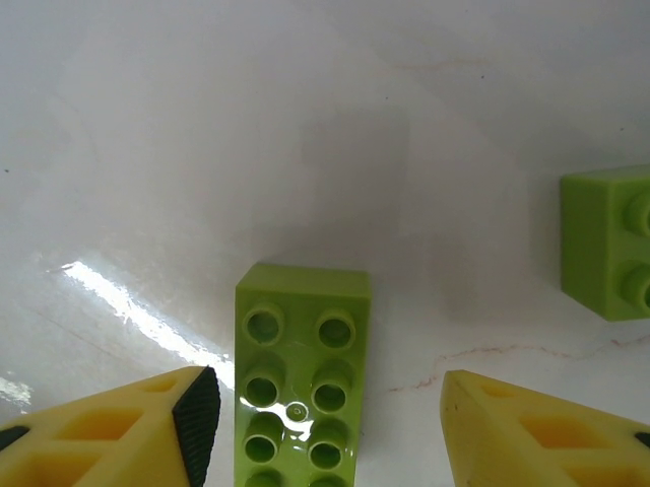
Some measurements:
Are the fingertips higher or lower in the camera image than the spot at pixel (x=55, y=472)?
In the camera image, the fingertips appear higher than the spot at pixel (x=55, y=472).

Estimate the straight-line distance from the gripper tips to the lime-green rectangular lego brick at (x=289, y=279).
It measures 2.7 cm.

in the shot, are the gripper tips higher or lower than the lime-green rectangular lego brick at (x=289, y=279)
The gripper tips are lower in the shot.

